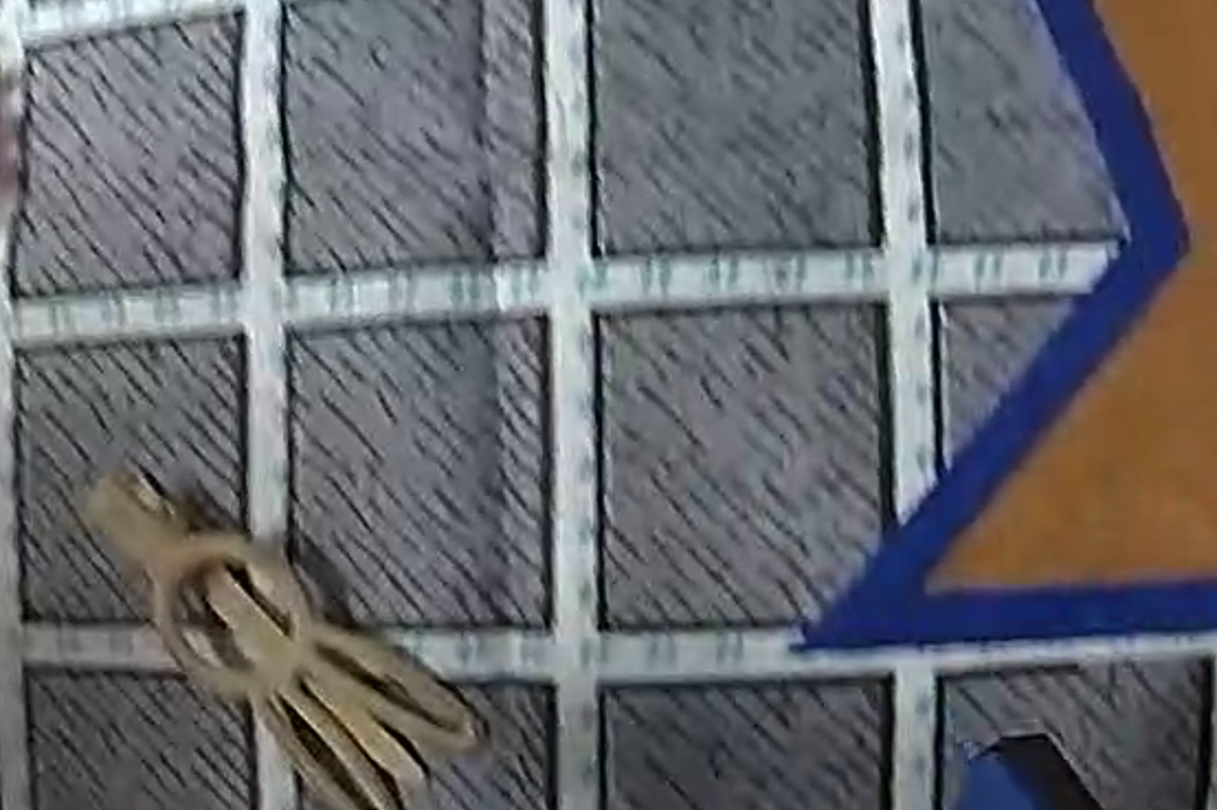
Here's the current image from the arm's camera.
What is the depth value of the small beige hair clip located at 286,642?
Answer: approximately 16.3 centimetres
